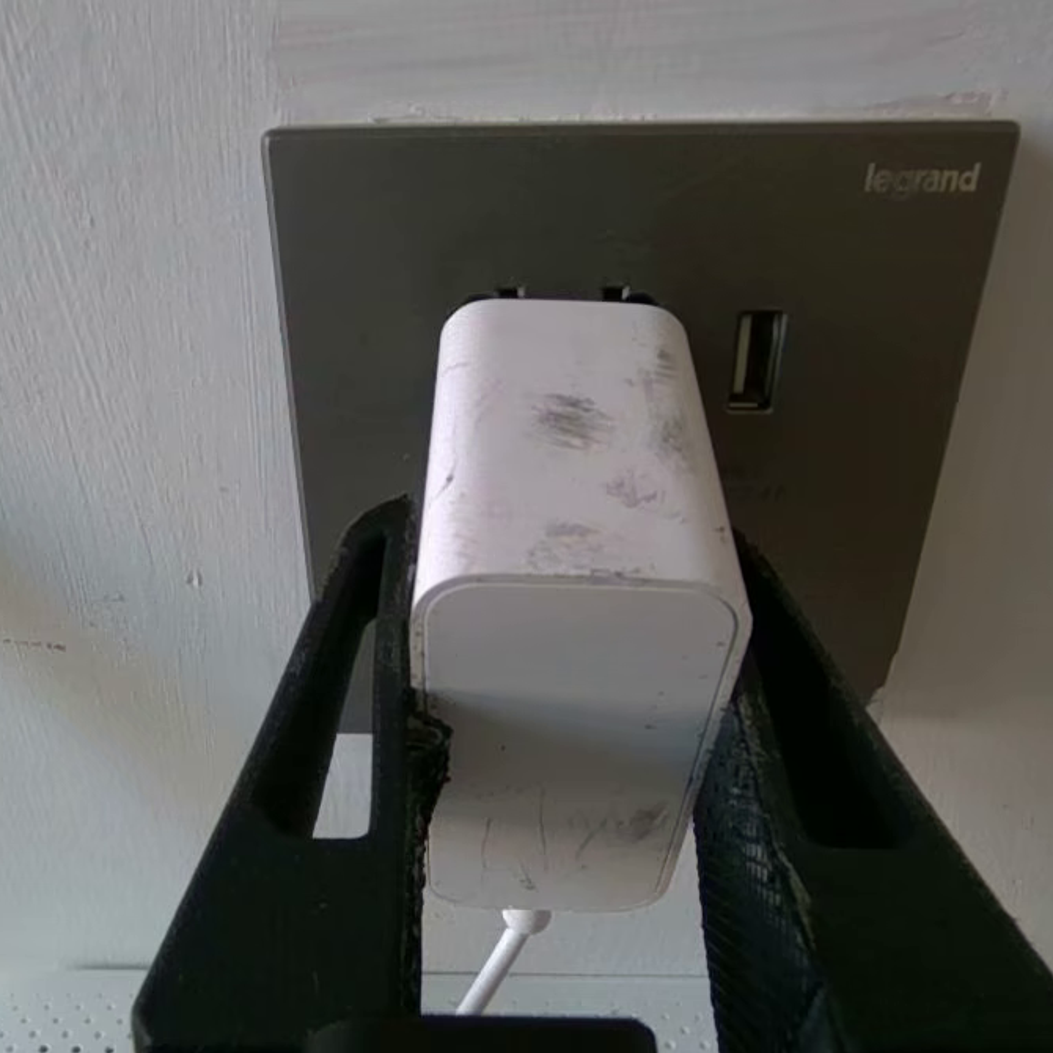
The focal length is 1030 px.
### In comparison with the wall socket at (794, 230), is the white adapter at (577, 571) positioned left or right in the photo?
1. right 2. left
2

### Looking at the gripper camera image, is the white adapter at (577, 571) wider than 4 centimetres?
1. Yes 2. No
2

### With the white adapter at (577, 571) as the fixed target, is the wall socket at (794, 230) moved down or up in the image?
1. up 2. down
2

